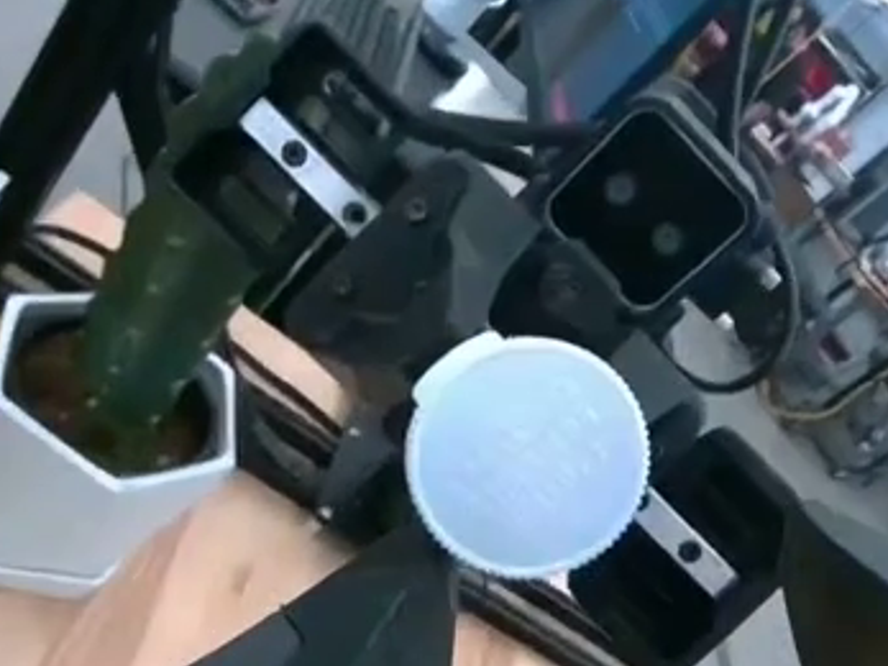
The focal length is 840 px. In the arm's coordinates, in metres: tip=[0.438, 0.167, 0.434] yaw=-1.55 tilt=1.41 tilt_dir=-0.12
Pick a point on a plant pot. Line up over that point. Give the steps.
Plant pot: pixel (83, 446)
Spot straight below the gripper: below the image
Error right in the image ≈ -0.069 m
Error up in the image ≈ 0.259 m
Image right, in the arm's axes = (cos(yaw), sin(yaw)) = (cos(-1.55), sin(-1.55)) = (0.021, -1.000)
Image up, in the arm's axes = (-sin(yaw), cos(yaw)) = (1.000, 0.021)
Move = error right × image right + error up × image up = -0.069 × (0.021, -1.000) + 0.259 × (1.000, 0.021) = (0.258, 0.074) m
New position = tip + move = (0.438, 0.167) + (0.258, 0.074) = (0.696, 0.241) m
Length of the move = √(0.258² + 0.074²) = 0.268 m
Lined up before moving (within 0.02 m)? 0.268 ≥ 0.02, so no
